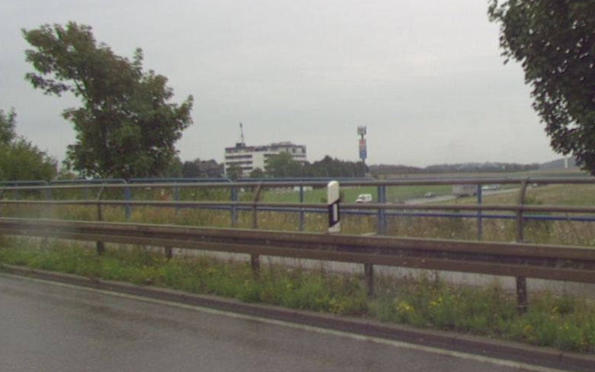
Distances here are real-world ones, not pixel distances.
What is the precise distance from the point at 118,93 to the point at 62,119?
9.96 feet

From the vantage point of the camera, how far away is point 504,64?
509 inches

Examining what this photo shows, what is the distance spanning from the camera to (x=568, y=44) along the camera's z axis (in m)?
11.9

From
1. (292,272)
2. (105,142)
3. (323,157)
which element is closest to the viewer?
(323,157)

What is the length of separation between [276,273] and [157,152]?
1616cm

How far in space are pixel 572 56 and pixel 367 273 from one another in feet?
19.4

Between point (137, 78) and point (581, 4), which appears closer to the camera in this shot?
point (581, 4)

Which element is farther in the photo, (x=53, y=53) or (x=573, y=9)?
(x=53, y=53)

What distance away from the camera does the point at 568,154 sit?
13.0m

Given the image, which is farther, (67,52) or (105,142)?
(105,142)

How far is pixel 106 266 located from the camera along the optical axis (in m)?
11.2

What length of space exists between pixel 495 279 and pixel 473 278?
1.07ft

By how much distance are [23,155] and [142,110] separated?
800 cm

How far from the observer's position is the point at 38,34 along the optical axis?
24.0 meters

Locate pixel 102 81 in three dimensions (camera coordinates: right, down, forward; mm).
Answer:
(-5848, -3096, 23807)

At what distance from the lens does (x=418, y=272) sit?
7834 millimetres

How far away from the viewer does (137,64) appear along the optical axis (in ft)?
80.4

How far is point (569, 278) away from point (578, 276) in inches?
3.1

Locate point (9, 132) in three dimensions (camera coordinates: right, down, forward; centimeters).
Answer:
(-1272, -236, 3546)

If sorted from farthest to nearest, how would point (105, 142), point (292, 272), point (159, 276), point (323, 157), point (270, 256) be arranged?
1. point (105, 142)
2. point (159, 276)
3. point (292, 272)
4. point (270, 256)
5. point (323, 157)

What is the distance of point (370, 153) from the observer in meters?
8.30

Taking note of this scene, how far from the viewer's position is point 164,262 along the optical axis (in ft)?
38.6

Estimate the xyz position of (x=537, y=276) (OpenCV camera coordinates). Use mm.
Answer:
(2103, 772, 6400)
